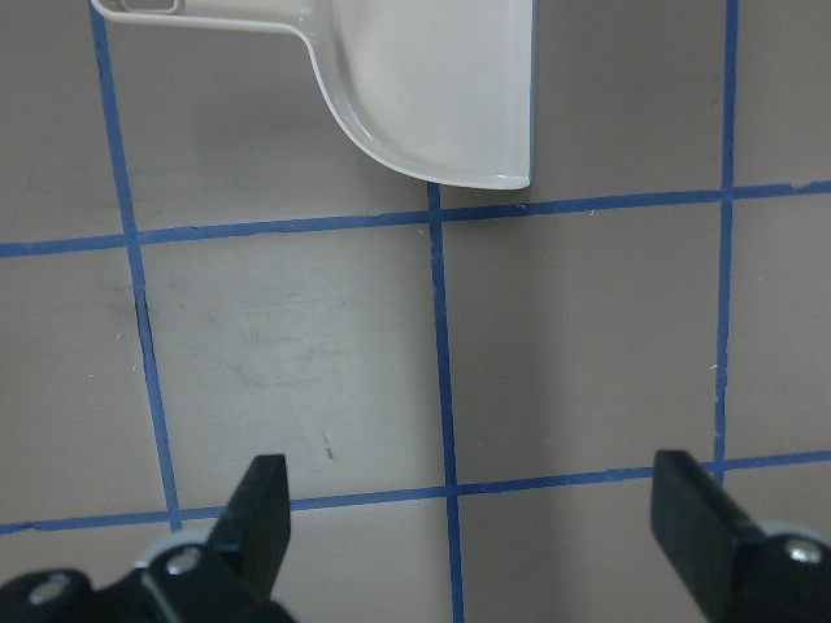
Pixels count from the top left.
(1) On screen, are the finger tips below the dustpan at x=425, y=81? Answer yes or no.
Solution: Yes.
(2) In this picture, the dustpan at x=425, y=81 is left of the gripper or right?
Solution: left
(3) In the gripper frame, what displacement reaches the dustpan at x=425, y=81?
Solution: Left 0.020 m, up 0.146 m and forward 0.336 m.
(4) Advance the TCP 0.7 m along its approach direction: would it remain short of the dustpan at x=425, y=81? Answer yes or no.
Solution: No.
